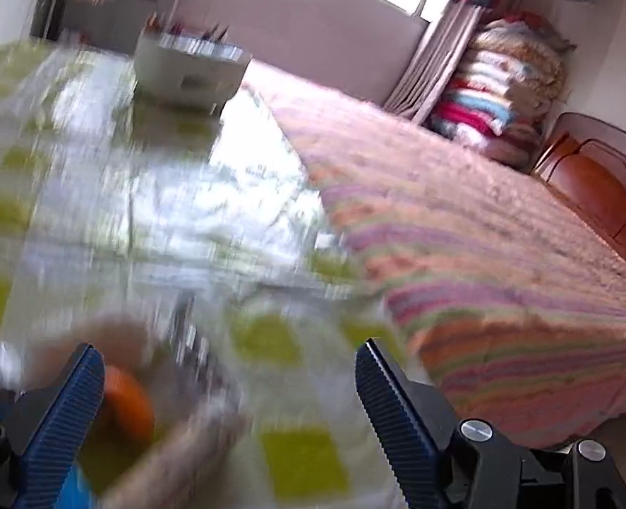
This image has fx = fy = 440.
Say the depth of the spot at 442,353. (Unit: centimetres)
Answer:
about 47.9 centimetres
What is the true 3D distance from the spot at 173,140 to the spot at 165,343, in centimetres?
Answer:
about 40.1 centimetres
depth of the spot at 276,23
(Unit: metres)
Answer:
about 2.504 metres
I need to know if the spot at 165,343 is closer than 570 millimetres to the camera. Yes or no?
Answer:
yes
